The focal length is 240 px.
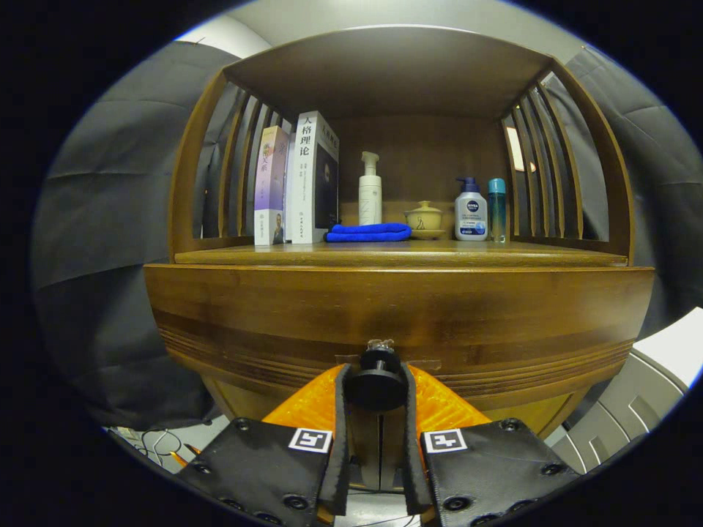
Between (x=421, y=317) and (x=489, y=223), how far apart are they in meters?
0.358

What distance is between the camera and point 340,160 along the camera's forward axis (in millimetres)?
546

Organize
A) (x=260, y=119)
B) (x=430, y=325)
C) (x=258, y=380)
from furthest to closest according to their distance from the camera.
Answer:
(x=260, y=119) → (x=258, y=380) → (x=430, y=325)

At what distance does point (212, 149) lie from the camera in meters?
0.799

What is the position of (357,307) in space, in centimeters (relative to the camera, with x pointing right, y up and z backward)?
(0.4, -3.8, -17.8)

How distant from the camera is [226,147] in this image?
0.336m

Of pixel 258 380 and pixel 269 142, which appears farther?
pixel 269 142

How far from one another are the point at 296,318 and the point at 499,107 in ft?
2.085

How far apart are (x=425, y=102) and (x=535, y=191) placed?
13.35 inches

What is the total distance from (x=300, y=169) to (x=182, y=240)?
21.9cm

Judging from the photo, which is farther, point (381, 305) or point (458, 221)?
point (458, 221)

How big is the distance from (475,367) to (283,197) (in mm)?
396

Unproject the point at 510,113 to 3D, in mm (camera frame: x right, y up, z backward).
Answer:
(349, 413, -355)

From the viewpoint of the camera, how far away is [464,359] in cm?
16.5

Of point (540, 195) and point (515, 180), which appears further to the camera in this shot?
point (515, 180)

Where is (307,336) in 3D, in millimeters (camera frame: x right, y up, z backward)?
(-38, -68, -188)

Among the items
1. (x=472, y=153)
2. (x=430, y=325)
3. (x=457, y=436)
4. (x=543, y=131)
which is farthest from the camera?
(x=472, y=153)

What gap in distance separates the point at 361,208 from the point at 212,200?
0.693 m

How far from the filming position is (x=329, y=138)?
1.387 ft

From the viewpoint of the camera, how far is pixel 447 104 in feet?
1.343

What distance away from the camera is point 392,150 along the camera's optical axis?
0.516 meters

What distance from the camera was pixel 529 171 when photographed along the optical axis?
13.50 inches

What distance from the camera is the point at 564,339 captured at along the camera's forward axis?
14.2 centimetres
